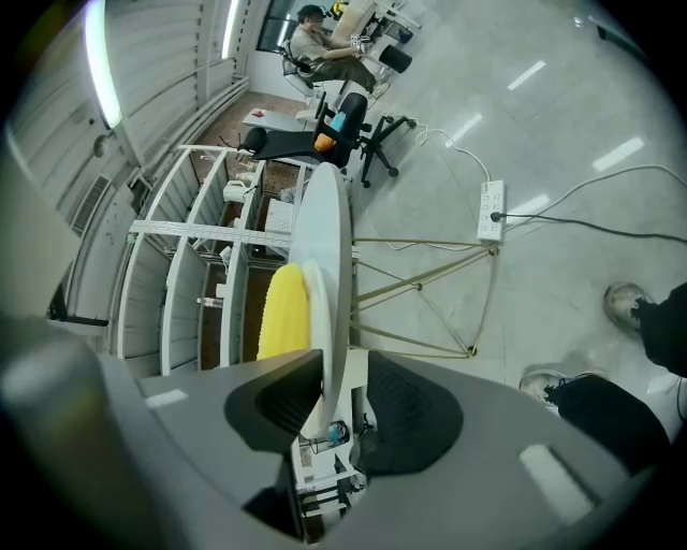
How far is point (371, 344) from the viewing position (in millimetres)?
1111

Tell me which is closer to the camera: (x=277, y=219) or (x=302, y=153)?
(x=302, y=153)

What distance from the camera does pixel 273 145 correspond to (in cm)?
94.6

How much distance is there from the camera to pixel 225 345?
0.814m

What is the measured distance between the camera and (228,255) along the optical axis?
1.007 metres

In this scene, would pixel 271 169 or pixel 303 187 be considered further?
pixel 271 169

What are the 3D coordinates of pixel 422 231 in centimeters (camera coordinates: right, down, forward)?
(40.6, -21.9, 80.2)

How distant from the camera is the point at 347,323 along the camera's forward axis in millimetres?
109

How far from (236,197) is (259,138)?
54.9cm

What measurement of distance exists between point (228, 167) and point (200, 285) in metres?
1.251

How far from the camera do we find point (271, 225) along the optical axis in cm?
117.2

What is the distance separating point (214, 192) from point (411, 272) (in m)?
1.803

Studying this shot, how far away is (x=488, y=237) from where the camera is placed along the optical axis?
0.465 metres

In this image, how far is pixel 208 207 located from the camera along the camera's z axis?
3.826 ft

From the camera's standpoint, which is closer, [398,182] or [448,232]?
[448,232]

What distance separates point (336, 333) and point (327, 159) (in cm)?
124.0

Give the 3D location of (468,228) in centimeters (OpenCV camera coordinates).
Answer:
(51.1, -18.6, 57.0)
